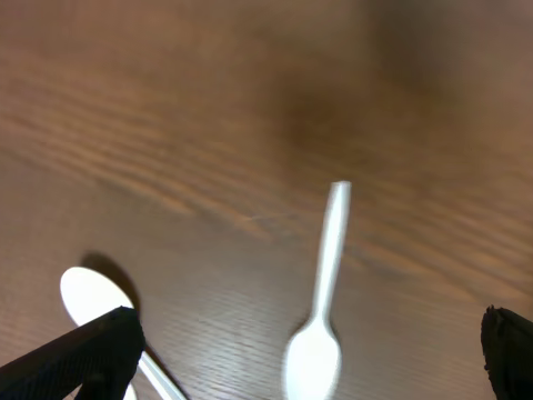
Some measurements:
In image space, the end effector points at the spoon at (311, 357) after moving down.
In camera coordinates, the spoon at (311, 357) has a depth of ten inches.
